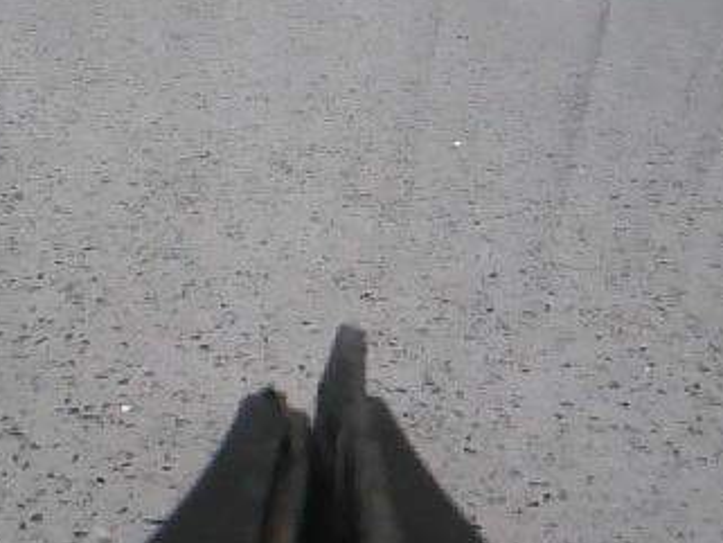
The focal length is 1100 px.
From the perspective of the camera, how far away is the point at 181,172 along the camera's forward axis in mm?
352

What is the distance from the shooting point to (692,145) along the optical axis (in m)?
0.424

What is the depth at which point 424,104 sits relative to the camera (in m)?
0.432

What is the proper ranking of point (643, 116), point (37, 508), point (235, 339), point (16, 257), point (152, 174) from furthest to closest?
point (643, 116)
point (152, 174)
point (16, 257)
point (235, 339)
point (37, 508)

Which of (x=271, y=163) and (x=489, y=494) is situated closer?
(x=489, y=494)

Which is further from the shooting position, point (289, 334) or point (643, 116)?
point (643, 116)

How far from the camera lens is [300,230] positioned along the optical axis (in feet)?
1.067

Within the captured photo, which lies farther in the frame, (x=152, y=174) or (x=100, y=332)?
(x=152, y=174)

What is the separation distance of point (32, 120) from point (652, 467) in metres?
0.238

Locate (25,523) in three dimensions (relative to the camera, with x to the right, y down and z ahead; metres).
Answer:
(-0.063, 0.048, 0.210)

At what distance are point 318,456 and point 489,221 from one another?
23.2 centimetres

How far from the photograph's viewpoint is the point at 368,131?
40.0cm

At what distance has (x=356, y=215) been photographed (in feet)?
1.110

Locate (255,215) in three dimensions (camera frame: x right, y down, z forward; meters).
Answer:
(-0.032, -0.017, 0.331)

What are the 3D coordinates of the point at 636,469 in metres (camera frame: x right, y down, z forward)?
(0.060, 0.043, 0.245)

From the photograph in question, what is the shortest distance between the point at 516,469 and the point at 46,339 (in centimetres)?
11.4

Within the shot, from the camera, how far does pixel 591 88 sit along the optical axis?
0.470 m

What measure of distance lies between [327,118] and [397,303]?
0.130 metres

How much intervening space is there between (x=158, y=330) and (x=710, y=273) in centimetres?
16.5

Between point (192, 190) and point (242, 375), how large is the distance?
99 mm

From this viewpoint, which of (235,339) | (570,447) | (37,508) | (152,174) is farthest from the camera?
(152,174)

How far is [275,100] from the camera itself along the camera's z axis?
41.7cm

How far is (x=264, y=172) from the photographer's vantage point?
14.12 inches
